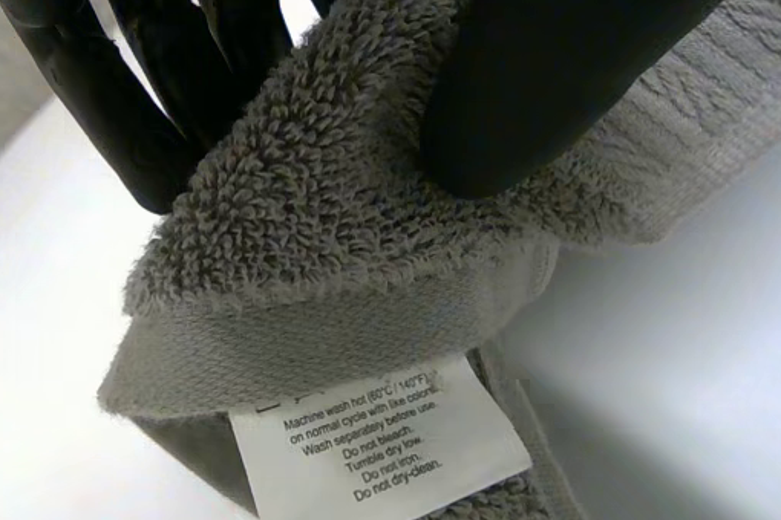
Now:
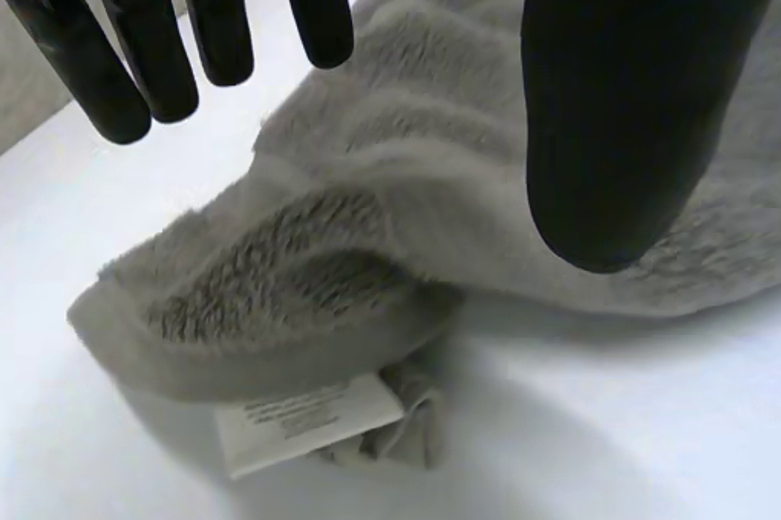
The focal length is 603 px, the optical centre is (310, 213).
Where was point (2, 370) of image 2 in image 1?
[102, 287]
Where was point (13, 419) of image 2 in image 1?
[121, 323]
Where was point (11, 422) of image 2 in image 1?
[121, 325]
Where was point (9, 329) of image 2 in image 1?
[99, 253]
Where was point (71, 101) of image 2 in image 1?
hidden
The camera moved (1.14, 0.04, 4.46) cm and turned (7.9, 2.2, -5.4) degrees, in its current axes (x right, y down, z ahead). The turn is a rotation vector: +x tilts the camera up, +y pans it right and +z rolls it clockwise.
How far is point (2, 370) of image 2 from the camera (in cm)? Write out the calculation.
Same point in image 1: (102, 287)
Lens distortion: small
With the camera's turn undone = (102, 287) rotated by (-7.9, -2.2, 5.4) degrees = (60, 353)
Disparity in x = 60 - 2 = 58 px
Pixels from centre = 60 - 310 = -250 px
Depth = (focal length · move right - pixels from centre · move ahead) / disparity = (603 · 1.14 - (-250) · 4.46) / 58 = (687.42 - (-1115)) / 58 = 1802.42 / 58 = 31.1 cm
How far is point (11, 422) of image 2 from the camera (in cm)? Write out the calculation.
Same point in image 1: (121, 325)
Lens distortion: small
With the camera's turn undone = (121, 325) rotated by (-7.9, -2.2, 5.4) degrees = (74, 395)
Disparity in x = 74 - 11 = 63 px
Pixels from centre = 74 - 310 = -236 px
Depth = (focal length · move right - pixels from centre · move ahead) / disparity = (603 · 1.14 - (-236) · 4.46) / 63 = (687.42 - (-1052.56)) / 63 = 1739.98 / 63 = 27.6 cm
